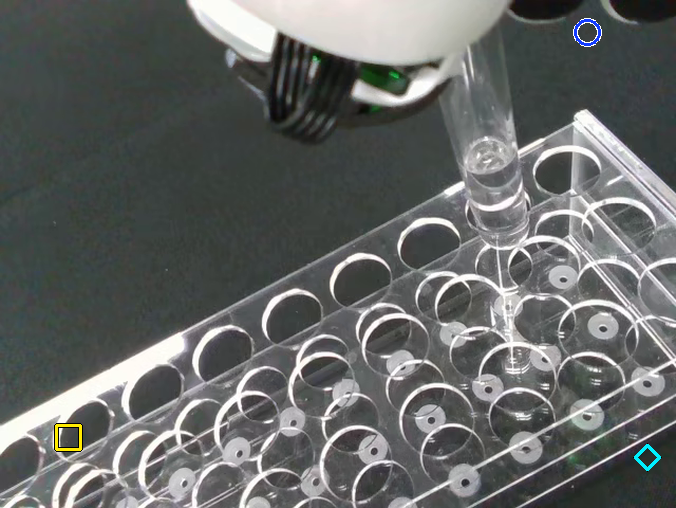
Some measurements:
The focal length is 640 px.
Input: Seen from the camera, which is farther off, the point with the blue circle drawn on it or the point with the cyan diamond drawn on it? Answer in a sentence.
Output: The point with the blue circle drawn on it.
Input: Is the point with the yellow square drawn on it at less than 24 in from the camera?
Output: yes
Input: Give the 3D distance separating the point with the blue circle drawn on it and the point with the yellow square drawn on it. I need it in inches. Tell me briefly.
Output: About 12.1 in.
